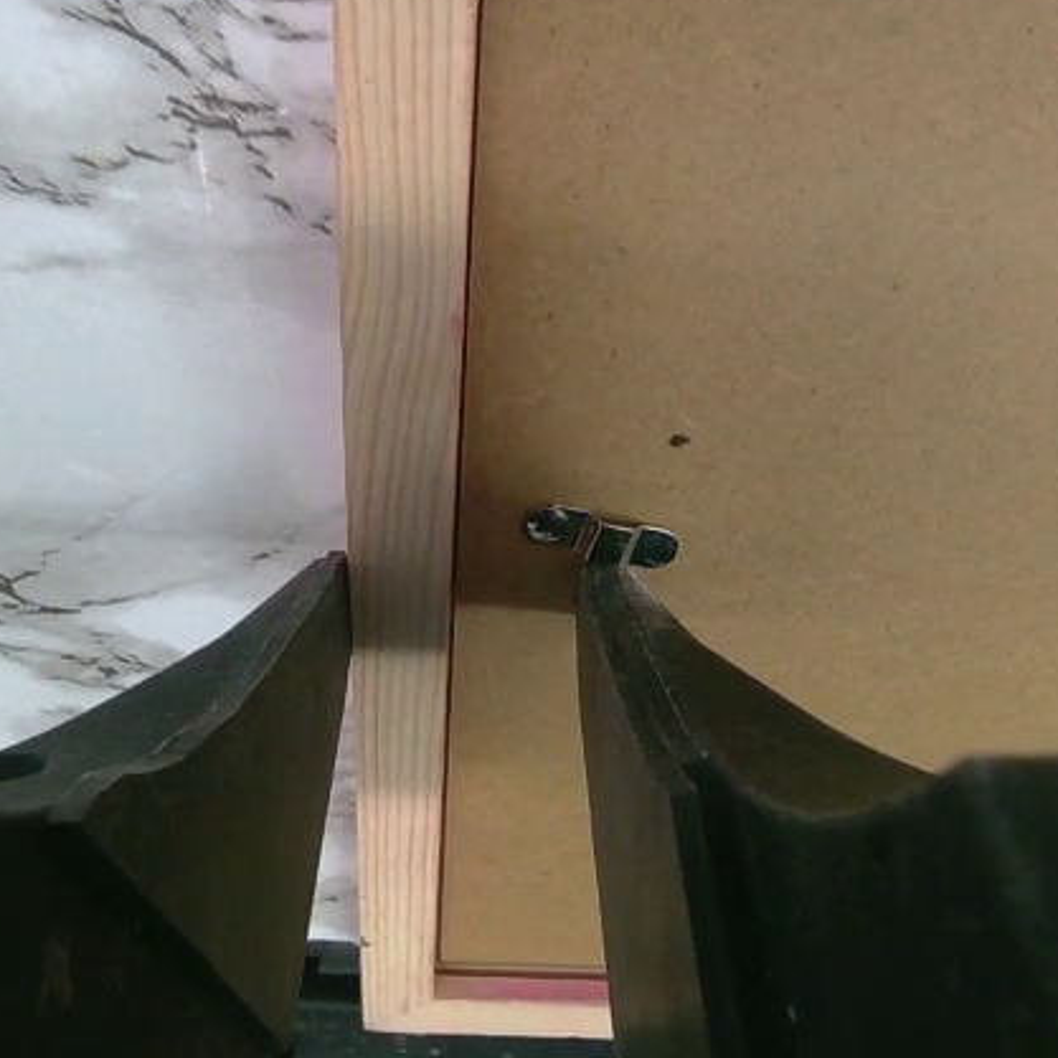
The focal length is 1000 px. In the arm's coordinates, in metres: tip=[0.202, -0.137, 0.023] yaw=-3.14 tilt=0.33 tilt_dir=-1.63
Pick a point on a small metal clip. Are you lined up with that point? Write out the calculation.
Small metal clip: pixel (617, 544)
Where the gripper would land: (472, 554)
Offset right in the picture ≈ 0.023 m
Offset up in the picture ≈ 0.002 m
Picture right, in the arm's axes = (cos(yaw), sin(yaw)) = (cos(-3.14), sin(-3.14)) = (-1.000, -0.002)
Picture up, in the arm's axes = (-sin(yaw), cos(yaw)) = (0.002, -1.000)
Move = offset right * picture right + offset up * picture up = 0.023 * (-1.000, -0.002) + 0.002 * (0.002, -1.000) = (-0.023, -0.002) m
New position = tip + move = (0.202, -0.137) + (-0.023, -0.002) = (0.179, -0.139) m
Length of the move = sqrt((-0.023)^2 + (-0.002)^2) = 0.023 m
Lined up (within 0.02 m)? 0.023 >= 0.02, so no
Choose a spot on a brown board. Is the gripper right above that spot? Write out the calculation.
Brown board: pixel (894, 282)
Where the gripper would land: (472, 554)
Offset right in the picture ≈ 0.059 m
Offset up in the picture ≈ 0.044 m
Picture right, in the arm's axes = (cos(yaw), sin(yaw)) = (cos(-3.14), sin(-3.14)) = (-1.000, -0.002)
Picture up, in the arm's axes = (-sin(yaw), cos(yaw)) = (0.002, -1.000)
Move = offset right * picture right + offset up * picture up = 0.059 * (-1.000, -0.002) + 0.044 * (0.002, -1.000) = (-0.059, -0.044) m
New position = tip + move = (0.202, -0.137) + (-0.059, -0.044) = (0.143, -0.181) m
Length of the move = sqrt((-0.059)^2 + (-0.044)^2) = 0.074 m
Lined up (within 0.02 m)? 0.074 >= 0.02, so no
